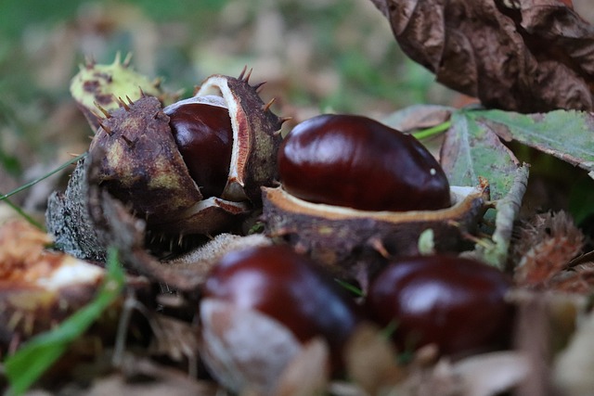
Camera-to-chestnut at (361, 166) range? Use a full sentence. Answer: From where the picture was taken, the chestnut at (361, 166) is about 197 mm away.
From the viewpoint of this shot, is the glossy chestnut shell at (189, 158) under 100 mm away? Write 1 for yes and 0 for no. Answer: 0
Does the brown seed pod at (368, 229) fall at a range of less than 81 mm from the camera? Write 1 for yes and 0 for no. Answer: 0
